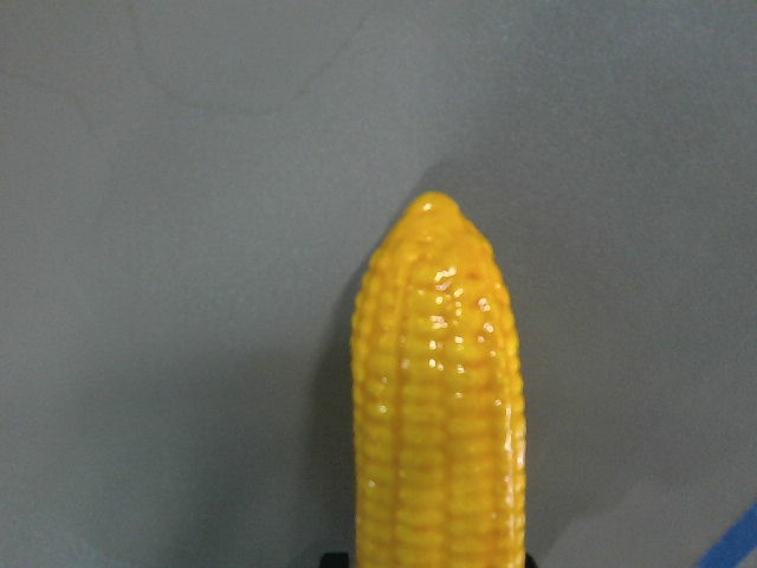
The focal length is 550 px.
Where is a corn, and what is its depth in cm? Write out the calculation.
Position in the image: (441, 402)
Edges: (352, 383), (521, 379)
Apparent size = sqrt((521 - 352)^2 + (383 - 379)^2) = 169 px
Physical size: about 3.9 cm
Distance from the camera = focal length * physical size / apparent size = 550 * 3.9 / 169 = 12.7 cm
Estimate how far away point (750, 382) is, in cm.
14.8
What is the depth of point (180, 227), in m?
0.147
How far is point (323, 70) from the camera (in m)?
0.137
